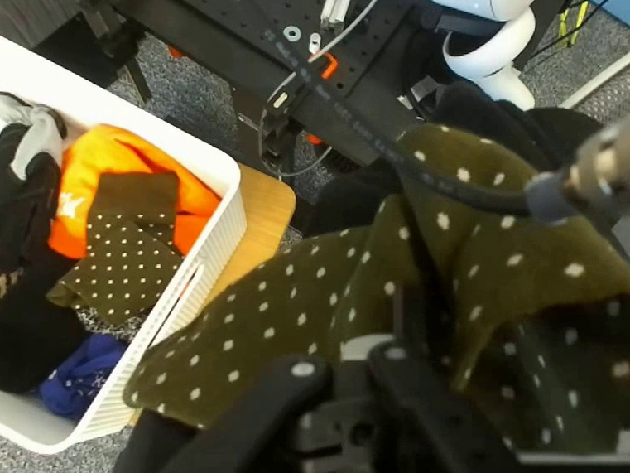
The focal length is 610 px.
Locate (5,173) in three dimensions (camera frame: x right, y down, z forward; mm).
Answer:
(-328, -67, 700)

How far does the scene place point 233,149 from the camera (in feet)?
4.965

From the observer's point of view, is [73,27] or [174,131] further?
[73,27]

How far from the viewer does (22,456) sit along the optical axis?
4.383ft

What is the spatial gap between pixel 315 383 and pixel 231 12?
2.165ft

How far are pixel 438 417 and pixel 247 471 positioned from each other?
1.20 inches

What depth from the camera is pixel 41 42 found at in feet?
4.297

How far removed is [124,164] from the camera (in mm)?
683

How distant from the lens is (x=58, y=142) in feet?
2.306

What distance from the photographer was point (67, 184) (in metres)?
0.683

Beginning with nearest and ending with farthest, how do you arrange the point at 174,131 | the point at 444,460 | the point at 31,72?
the point at 444,460, the point at 174,131, the point at 31,72

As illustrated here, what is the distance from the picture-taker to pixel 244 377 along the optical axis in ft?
0.550

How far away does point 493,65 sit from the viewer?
0.573 m

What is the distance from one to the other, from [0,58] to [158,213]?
0.720 ft

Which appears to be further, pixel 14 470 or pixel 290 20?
pixel 14 470

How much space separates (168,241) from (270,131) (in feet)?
0.562

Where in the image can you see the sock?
(277, 310)

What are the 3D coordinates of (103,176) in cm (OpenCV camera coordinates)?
(-22.2, -6.4, 68.2)
